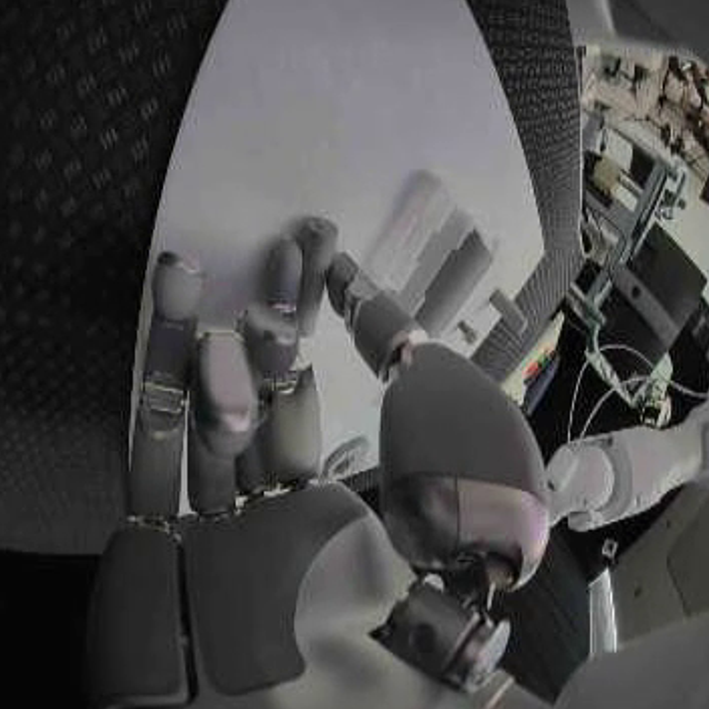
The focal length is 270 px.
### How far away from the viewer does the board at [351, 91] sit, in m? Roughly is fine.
Roughly 0.09 m.

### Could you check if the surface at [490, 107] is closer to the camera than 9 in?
Yes.

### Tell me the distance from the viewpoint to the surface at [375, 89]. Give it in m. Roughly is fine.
Roughly 0.09 m.

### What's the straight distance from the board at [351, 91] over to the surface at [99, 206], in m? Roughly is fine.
Roughly 0.10 m.

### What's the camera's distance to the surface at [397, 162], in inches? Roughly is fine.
Roughly 5 in.

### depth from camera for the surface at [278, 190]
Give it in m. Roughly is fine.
Roughly 0.10 m.

